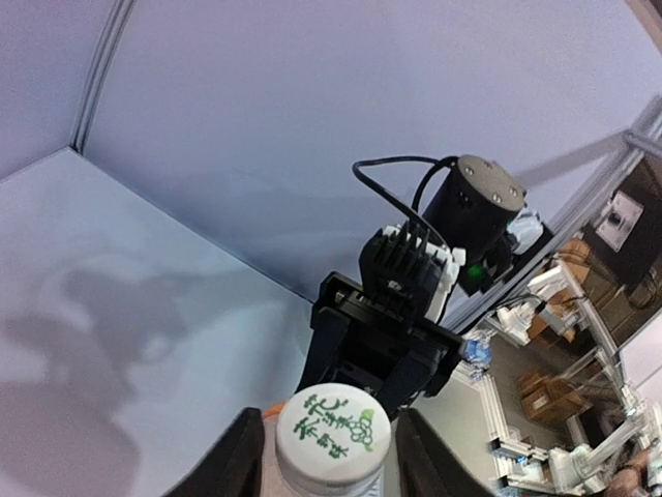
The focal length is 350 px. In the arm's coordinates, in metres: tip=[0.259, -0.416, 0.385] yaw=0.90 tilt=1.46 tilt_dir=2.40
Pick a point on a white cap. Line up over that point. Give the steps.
White cap: at (332, 429)
Going straight down, the gripper lands at: (329, 424)
Offset right in the image ≈ -0.008 m
Offset up in the image ≈ -0.009 m
Image right, in the arm's axes = (cos(yaw), sin(yaw)) = (cos(0.90), sin(0.90)) = (0.622, 0.783)
Image up, in the arm's axes = (-sin(yaw), cos(yaw)) = (-0.783, 0.622)
Move = offset right × image right + offset up × image up = -0.008 × (0.622, 0.783) + (-0.009) × (-0.783, 0.622) = (0.002, -0.012) m
Goal = tip + move = (0.259, -0.416) + (0.002, -0.012) = (0.261, -0.428) m
Distance to move = √(0.002² + (-0.012)²) = 0.012 m
Lined up before moving (within 0.02 m)? 0.012 < 0.02, so yes
